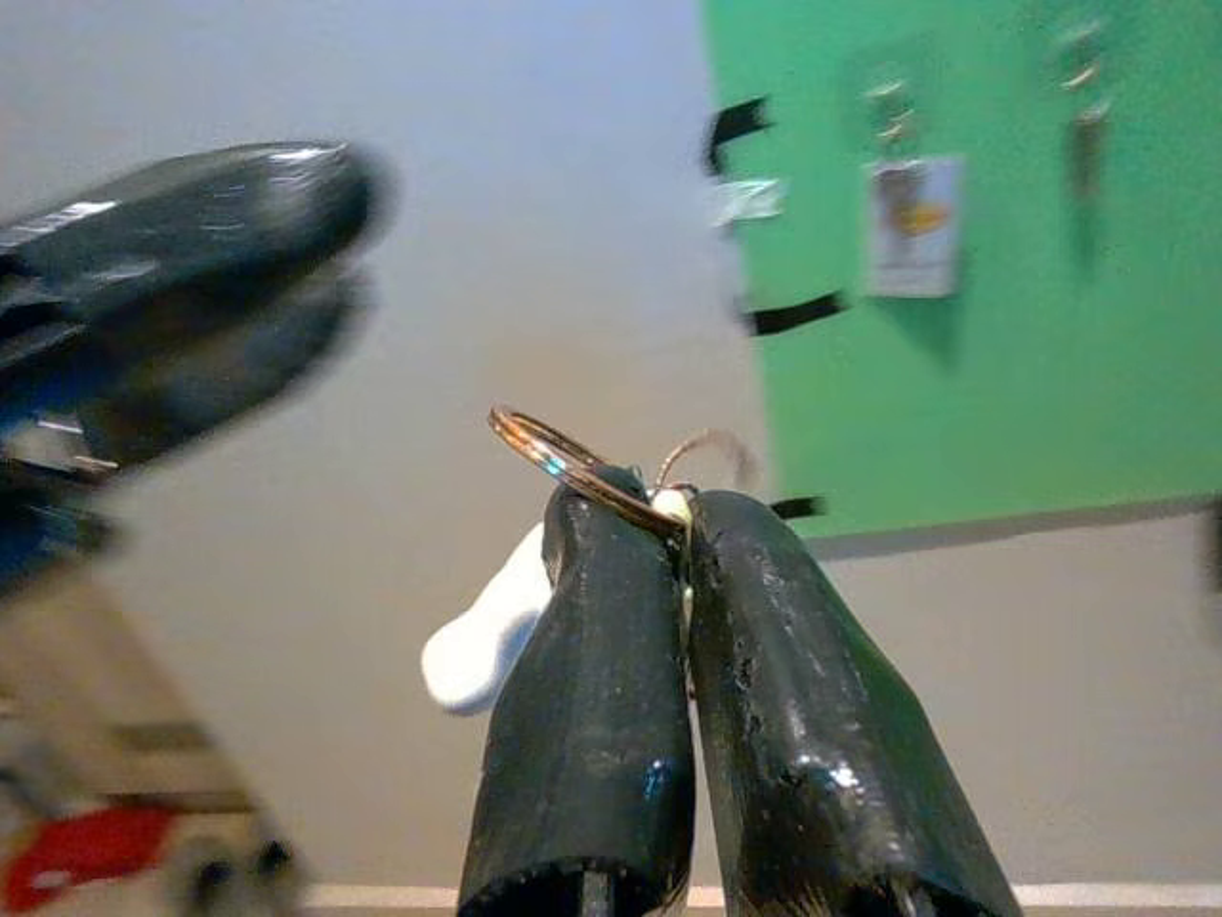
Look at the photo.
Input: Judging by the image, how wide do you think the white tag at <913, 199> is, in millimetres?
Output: Roughly 51 millimetres.
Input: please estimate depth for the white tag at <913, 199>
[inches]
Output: 17.6 inches from the camera.
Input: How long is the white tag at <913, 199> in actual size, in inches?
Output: It's 3.1 inches long.
